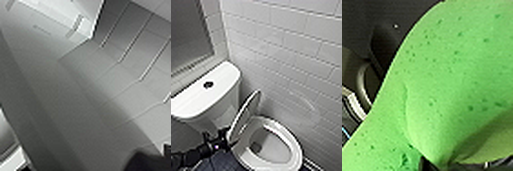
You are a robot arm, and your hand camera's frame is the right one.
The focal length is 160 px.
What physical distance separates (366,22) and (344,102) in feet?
0.548

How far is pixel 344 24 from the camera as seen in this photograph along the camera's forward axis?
12.87 inches

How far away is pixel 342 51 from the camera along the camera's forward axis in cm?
22.8

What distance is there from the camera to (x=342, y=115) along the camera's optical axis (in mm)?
223

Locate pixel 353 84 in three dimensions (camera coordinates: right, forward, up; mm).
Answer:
(-106, 217, 1)

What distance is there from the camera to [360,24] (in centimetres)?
30.4

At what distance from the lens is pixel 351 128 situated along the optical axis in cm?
23.0

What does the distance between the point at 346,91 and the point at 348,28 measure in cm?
18.5

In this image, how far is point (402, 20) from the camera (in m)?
0.261

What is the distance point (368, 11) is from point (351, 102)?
0.592ft

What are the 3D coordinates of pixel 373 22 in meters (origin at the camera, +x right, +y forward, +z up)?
(-0.100, 0.287, 0.118)

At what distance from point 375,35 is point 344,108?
134 mm

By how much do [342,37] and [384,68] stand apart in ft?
0.535

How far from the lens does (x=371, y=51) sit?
25.0 centimetres

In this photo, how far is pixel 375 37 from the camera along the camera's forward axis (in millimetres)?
265

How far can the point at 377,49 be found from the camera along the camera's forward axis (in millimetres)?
256

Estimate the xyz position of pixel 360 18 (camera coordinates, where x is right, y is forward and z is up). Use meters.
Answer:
(-0.132, 0.301, 0.133)
